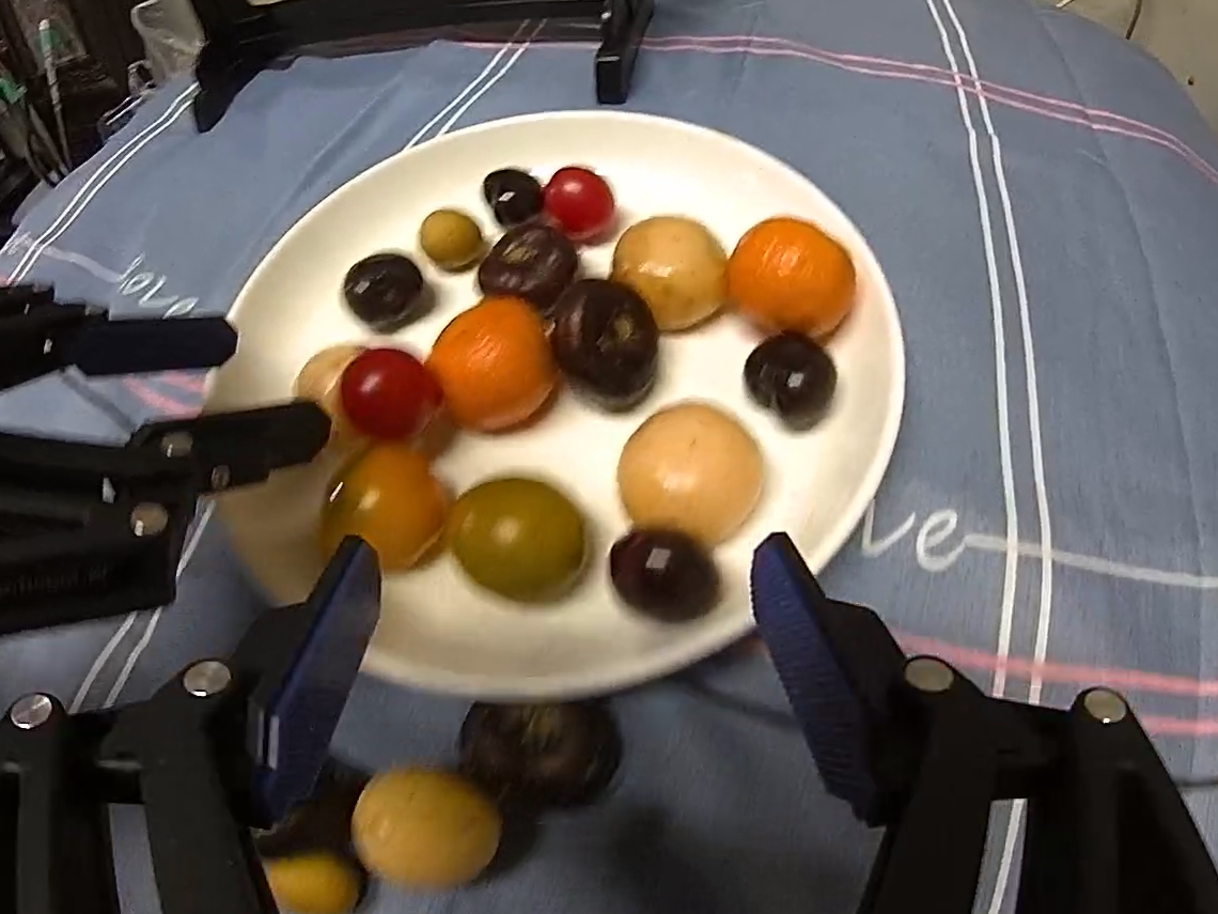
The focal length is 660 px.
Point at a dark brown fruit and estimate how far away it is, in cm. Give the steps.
Pixel: (605, 337)
Edge pixels: (600, 405), (607, 280)
Apparent span = √((607 − 600)² + (405 − 280)²) = 125 px
Real span ≈ 4.2 cm
Depth = focal length × real span / apparent span = 660 × 4.2 / 125 = 22.2 cm
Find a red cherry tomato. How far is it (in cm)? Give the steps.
Pixel: (391, 394)
Edge pixels: (353, 359), (422, 429)
Apparent span = √((422 − 353)² + (429 − 359)²) = 98 px
Real span ≈ 3.1 cm
Depth = focal length × real span / apparent span = 660 × 3.1 / 98 = 20.9 cm
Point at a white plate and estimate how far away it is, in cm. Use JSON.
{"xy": [444, 636], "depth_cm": 18.2}
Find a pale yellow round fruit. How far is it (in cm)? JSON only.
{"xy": [426, 829], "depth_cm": 13.4}
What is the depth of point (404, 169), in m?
0.297
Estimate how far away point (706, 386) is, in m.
0.233
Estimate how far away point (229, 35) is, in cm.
45.0
